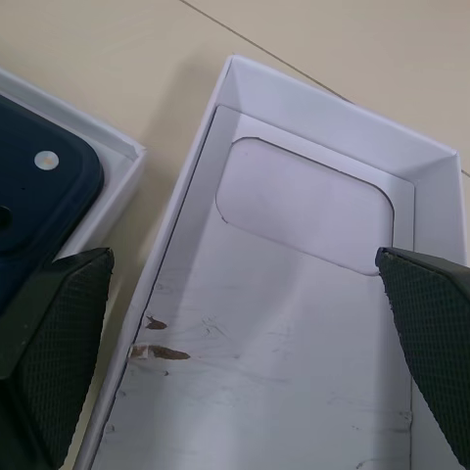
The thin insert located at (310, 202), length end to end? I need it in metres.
0.072 metres.
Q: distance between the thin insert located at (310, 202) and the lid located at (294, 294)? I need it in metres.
0.042 metres.
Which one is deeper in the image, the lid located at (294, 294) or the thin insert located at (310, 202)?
The thin insert.
